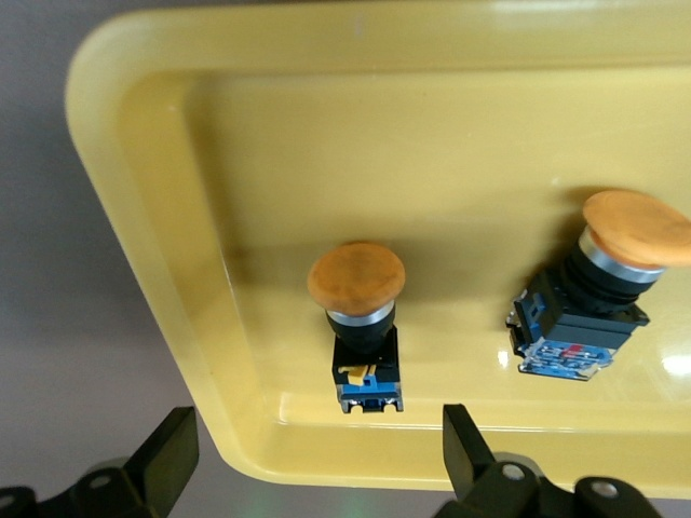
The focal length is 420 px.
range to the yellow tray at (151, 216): 6 in
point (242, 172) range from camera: 6 in
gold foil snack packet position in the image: Not visible
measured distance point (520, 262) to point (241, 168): 5 in
